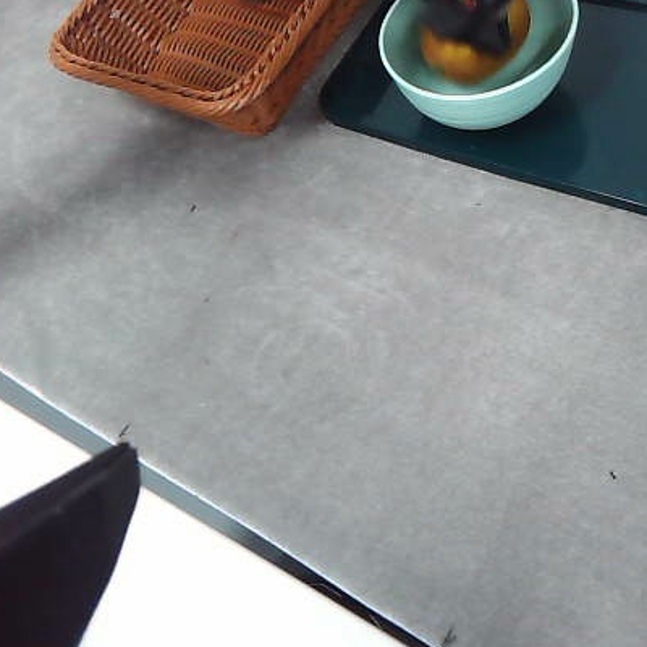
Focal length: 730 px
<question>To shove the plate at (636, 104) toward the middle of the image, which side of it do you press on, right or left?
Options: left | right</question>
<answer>right</answer>
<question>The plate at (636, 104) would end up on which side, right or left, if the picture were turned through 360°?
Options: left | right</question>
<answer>right</answer>
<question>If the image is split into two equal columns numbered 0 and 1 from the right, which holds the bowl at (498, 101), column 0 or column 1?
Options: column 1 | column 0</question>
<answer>column 0</answer>
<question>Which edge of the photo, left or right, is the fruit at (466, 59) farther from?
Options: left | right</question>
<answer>left</answer>
